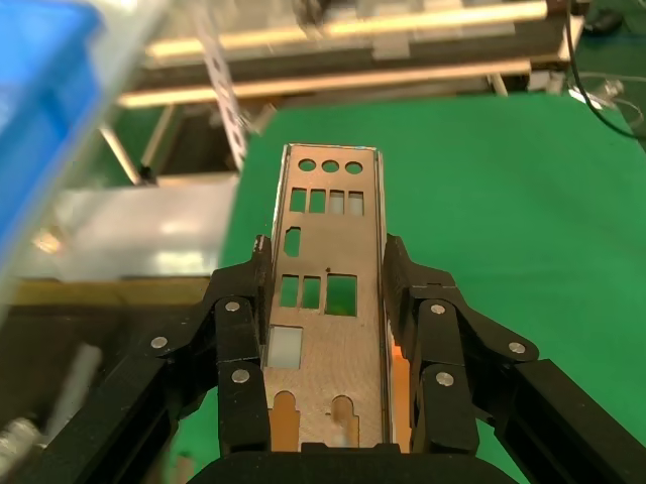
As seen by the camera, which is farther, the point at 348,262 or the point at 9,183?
the point at 9,183

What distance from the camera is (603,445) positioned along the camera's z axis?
8.4cm

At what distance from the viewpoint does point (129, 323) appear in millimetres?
629

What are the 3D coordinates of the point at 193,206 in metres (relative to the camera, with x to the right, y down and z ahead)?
(-0.246, -0.068, 0.824)

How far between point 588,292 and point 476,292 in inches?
4.70

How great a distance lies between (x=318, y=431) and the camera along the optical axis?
134mm

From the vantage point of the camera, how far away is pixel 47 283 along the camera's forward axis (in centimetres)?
68.4

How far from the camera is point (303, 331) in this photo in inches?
6.00

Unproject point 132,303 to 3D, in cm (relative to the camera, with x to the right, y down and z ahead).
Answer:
(-29.0, 9.3, 65.6)

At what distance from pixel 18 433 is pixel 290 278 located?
55.3 centimetres

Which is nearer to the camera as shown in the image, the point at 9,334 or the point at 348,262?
the point at 348,262

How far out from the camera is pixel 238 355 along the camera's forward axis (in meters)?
0.10

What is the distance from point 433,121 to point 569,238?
0.28m

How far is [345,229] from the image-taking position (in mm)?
176

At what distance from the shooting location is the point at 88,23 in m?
0.29

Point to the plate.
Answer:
(323,304)

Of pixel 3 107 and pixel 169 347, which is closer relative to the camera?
pixel 169 347

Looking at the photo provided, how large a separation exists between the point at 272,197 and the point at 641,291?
0.47 metres
